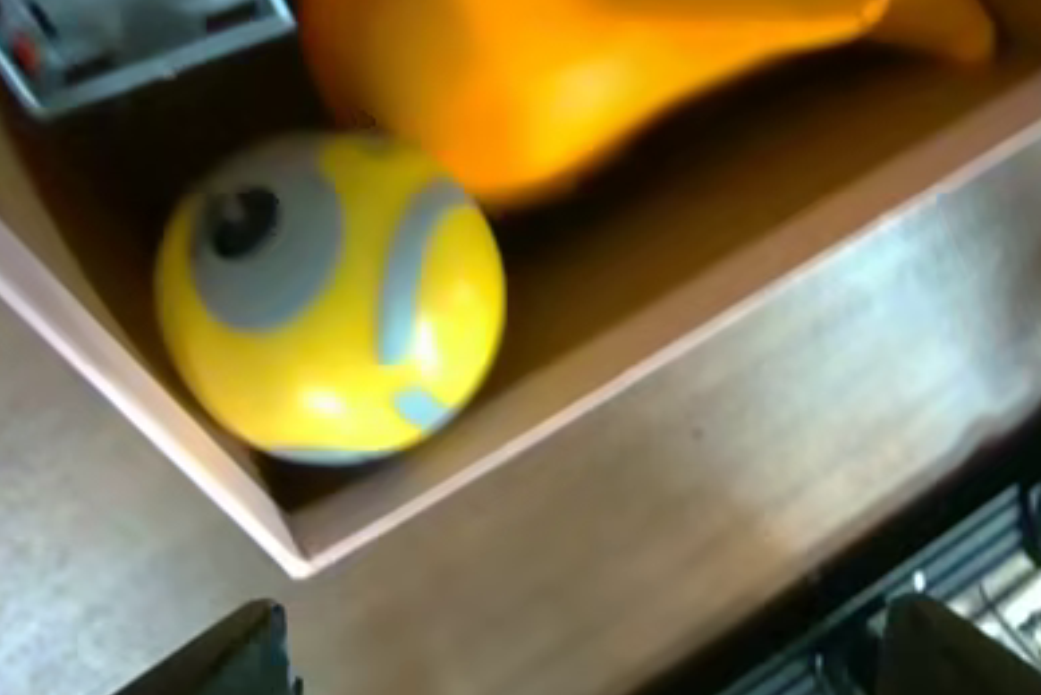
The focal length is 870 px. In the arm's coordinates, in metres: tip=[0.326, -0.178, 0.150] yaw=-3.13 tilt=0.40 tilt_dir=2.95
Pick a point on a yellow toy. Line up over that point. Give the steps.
Yellow toy: pixel (328, 261)
Spot straight below the gripper: (455, 371)
Error right in the picture ≈ -0.017 m
Error up in the picture ≈ 0.020 m
Picture right, in the arm's axes = (cos(yaw), sin(yaw)) = (cos(-3.13), sin(-3.13)) = (-1.000, -0.012)
Picture up, in the arm's axes = (-sin(yaw), cos(yaw)) = (0.012, -1.000)
Move = error right × picture right + error up × picture up = -0.017 × (-1.000, -0.012) + 0.020 × (0.012, -1.000) = (0.017, -0.020) m
New position = tip + move = (0.326, -0.178) + (0.017, -0.020) = (0.343, -0.198) m
Distance to move = √(0.017² + (-0.020)²) = 0.026 m
Already lined up (within 0.02 m)? 0.026 ≥ 0.02, so no
